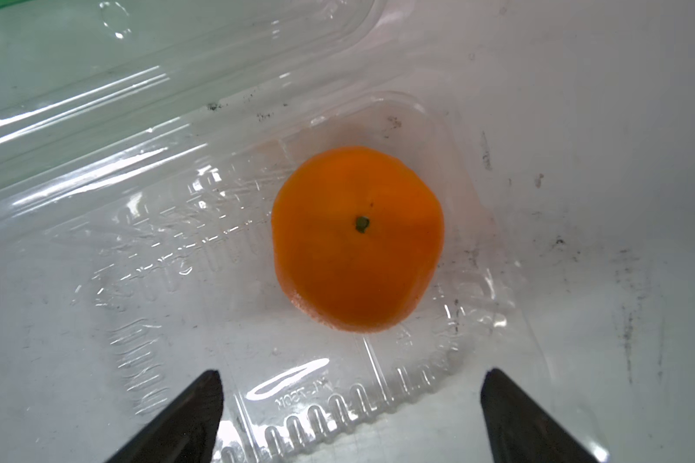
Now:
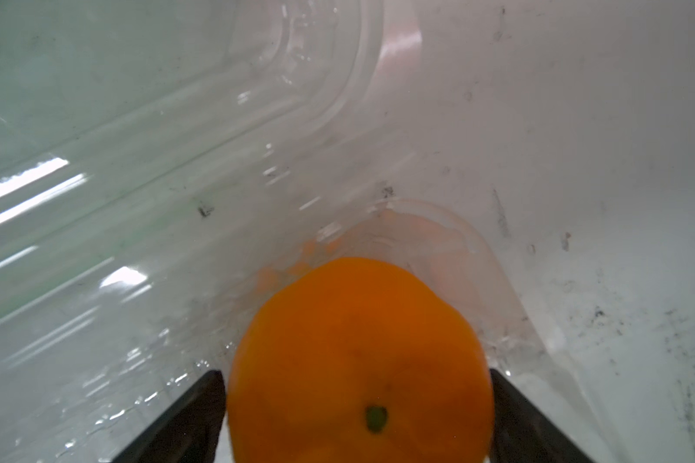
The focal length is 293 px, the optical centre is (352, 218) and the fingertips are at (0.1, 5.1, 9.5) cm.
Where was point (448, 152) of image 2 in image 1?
[450, 97]
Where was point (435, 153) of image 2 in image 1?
[439, 98]
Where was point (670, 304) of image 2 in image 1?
[624, 244]
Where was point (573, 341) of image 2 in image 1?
[533, 259]
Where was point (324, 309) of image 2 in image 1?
[339, 157]
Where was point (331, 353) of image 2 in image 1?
[339, 182]
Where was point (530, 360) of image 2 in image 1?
[494, 266]
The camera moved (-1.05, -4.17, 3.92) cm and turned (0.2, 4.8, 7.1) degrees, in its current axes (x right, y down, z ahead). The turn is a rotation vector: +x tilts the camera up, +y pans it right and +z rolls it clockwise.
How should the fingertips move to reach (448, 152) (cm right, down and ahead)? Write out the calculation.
In image 1: (450, 97)
Lens distortion: small, but non-square pixels can throw off triangulation
Estimated depth ≈ 13.5 cm
Right of the camera ≈ 4.5 cm
Down from the camera ≈ -2.8 cm
From the fingertips = (right, down, depth) - fingertips = (4.5, -2.8, 13.5) - (0.1, 5.1, 9.5) = (4.4, -7.9, 4.0) cm
Between the fingers? no
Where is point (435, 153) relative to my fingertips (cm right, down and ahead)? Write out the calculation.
In image 1: (439, 98)
Lens distortion: small, but non-square pixels can throw off triangulation
Estimated depth ≈ 13.4 cm
Right of the camera ≈ 3.8 cm
Down from the camera ≈ -2.7 cm
From the fingertips = (right, down, depth) - fingertips = (3.8, -2.7, 13.4) - (0.1, 5.1, 9.5) = (3.7, -7.8, 3.9) cm
Between the fingers? no
